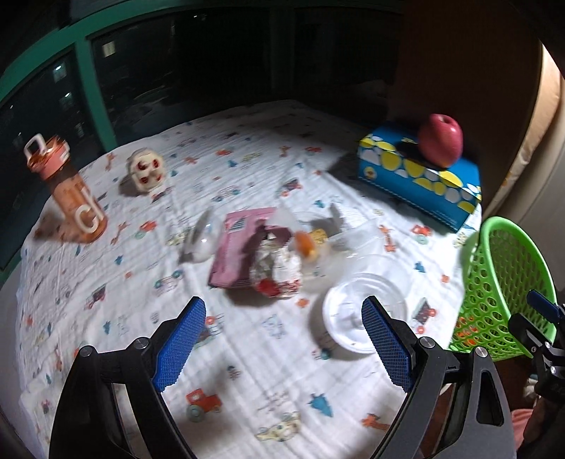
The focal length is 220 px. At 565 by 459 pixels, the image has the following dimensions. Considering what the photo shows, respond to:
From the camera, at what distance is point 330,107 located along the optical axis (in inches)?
24.73

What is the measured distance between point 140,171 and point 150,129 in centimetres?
25.9

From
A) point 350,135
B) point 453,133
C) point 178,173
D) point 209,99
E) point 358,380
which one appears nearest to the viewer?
point 358,380

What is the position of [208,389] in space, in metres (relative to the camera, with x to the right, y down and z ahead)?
(-0.076, 0.155, 0.177)

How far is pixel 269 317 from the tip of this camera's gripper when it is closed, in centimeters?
11.3

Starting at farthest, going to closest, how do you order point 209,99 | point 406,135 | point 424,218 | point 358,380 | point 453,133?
point 209,99 > point 406,135 > point 424,218 > point 453,133 > point 358,380

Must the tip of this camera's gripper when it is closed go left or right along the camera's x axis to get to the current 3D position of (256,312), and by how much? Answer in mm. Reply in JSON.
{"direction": "left", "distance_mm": 28}

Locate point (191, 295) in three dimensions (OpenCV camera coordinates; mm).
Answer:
(-112, 68, 246)

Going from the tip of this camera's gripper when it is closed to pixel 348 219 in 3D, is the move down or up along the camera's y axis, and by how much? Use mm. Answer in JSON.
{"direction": "up", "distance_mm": 61}

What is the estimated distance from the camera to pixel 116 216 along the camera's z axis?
0.34 metres

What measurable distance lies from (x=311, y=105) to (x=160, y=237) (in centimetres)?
66.9

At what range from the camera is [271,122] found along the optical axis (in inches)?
22.15

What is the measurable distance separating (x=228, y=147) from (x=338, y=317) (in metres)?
0.44

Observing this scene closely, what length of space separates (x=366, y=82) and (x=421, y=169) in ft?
1.36

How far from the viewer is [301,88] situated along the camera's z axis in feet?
2.17

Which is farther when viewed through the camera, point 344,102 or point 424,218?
point 344,102

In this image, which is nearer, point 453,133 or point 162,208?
point 453,133

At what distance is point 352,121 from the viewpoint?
1.892 feet

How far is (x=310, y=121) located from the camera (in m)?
0.57

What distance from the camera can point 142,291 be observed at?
24.6cm

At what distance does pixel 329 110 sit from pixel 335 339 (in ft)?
2.31

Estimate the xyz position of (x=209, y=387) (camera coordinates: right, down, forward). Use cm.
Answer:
(-7.5, 15.2, 17.8)

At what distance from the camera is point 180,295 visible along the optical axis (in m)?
0.24

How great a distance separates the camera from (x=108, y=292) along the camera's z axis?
0.789ft

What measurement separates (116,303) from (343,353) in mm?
302

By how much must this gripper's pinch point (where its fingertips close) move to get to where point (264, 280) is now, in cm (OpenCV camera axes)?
(-1.7, 0.4, 7.7)

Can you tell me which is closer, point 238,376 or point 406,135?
point 238,376
